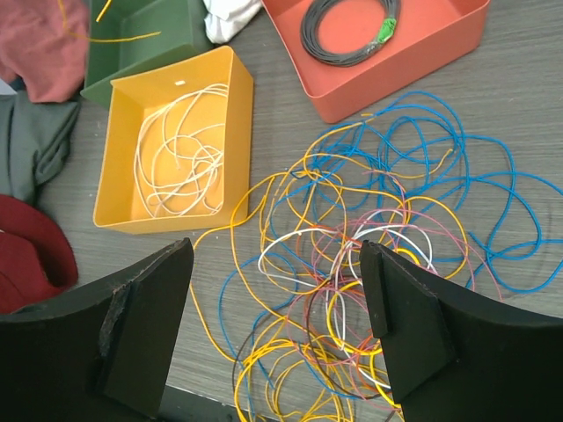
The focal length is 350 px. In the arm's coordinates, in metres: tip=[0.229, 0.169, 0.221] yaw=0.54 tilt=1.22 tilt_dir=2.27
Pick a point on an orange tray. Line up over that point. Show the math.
Orange tray: pixel (438, 31)
Going straight down, the gripper lands at: (362, 289)
Offset right in the picture ≈ 0.093 m
Offset up in the picture ≈ 0.217 m
Picture right, in the arm's axes = (cos(yaw), sin(yaw)) = (cos(0.54), sin(0.54)) = (0.858, 0.514)
Picture up, in the arm's axes = (-sin(yaw), cos(yaw)) = (-0.514, 0.858)
Move = offset right × picture right + offset up × picture up = 0.093 × (0.858, 0.514) + 0.217 × (-0.514, 0.858) = (-0.032, 0.234) m
New position = tip + move = (0.229, 0.169) + (-0.032, 0.234) = (0.197, 0.403) m
Distance to move = √((-0.032)² + 0.234²) = 0.236 m
Lined up before the move (within 0.02 m)? 0.236 ≥ 0.02, so no
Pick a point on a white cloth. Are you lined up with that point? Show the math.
White cloth: pixel (230, 17)
Going straight down, the gripper lands at: (362, 289)
Offset right in the picture ≈ -0.141 m
Offset up in the picture ≈ 0.352 m
Picture right, in the arm's axes = (cos(yaw), sin(yaw)) = (cos(0.54), sin(0.54)) = (0.858, 0.514)
Picture up, in the arm's axes = (-sin(yaw), cos(yaw)) = (-0.514, 0.858)
Move = offset right × picture right + offset up × picture up = -0.141 × (0.858, 0.514) + 0.352 × (-0.514, 0.858) = (-0.302, 0.230) m
New position = tip + move = (0.229, 0.169) + (-0.302, 0.230) = (-0.073, 0.399) m
Distance to move = √((-0.302)² + 0.230²) = 0.380 m
Lined up (within 0.02 m)? 0.380 ≥ 0.02, so no
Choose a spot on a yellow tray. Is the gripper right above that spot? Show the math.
Yellow tray: pixel (143, 92)
Going straight down, the gripper lands at: (362, 289)
Offset right in the picture ≈ -0.269 m
Offset up in the picture ≈ 0.267 m
Picture right, in the arm's axes = (cos(yaw), sin(yaw)) = (cos(0.54), sin(0.54)) = (0.858, 0.514)
Picture up, in the arm's axes = (-sin(yaw), cos(yaw)) = (-0.514, 0.858)
Move = offset right × picture right + offset up × picture up = -0.269 × (0.858, 0.514) + 0.267 × (-0.514, 0.858) = (-0.368, 0.091) m
New position = tip + move = (0.229, 0.169) + (-0.368, 0.091) = (-0.139, 0.260) m
Distance to move = √((-0.368)² + 0.091²) = 0.379 m
Lined up (within 0.02 m)? 0.379 ≥ 0.02, so no
